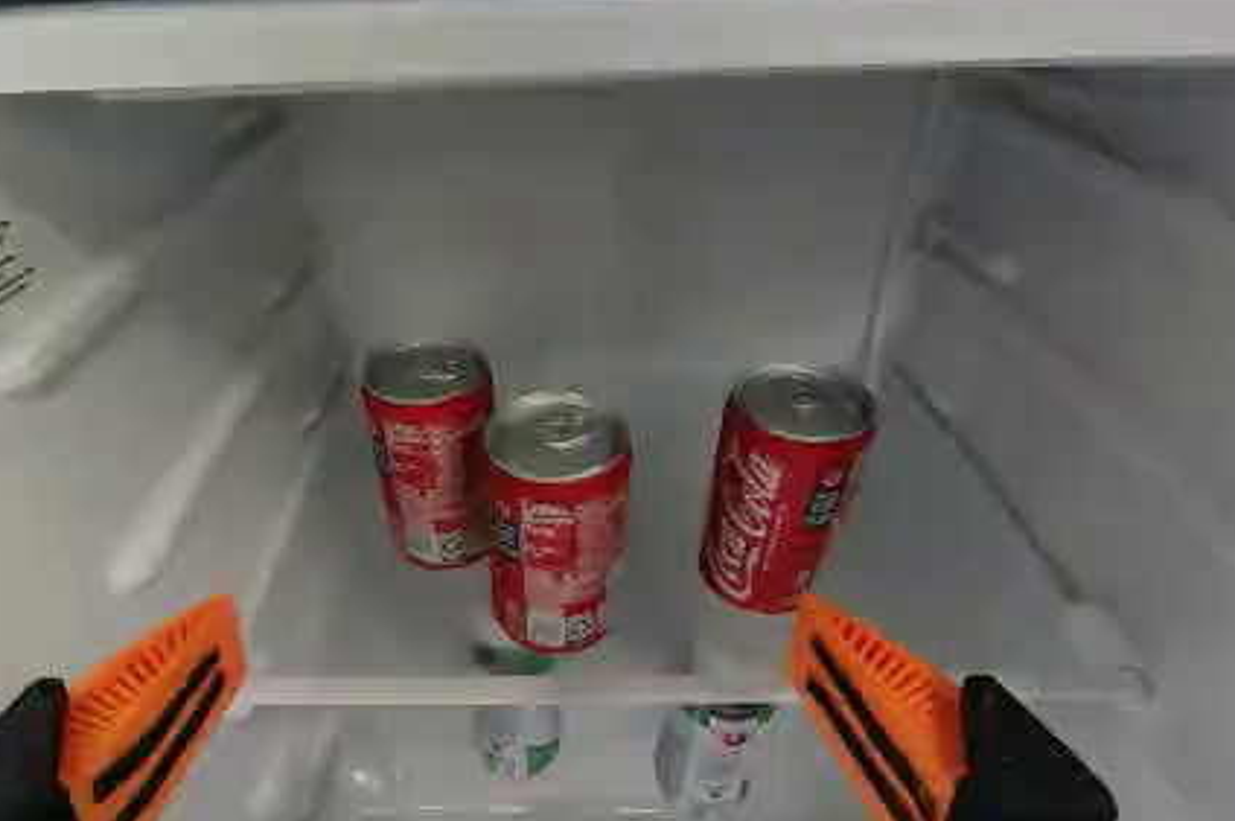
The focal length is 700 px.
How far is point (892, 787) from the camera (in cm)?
13.3
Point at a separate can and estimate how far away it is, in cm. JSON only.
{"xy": [782, 496], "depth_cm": 27.2}
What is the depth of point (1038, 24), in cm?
14.6
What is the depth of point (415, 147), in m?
0.413
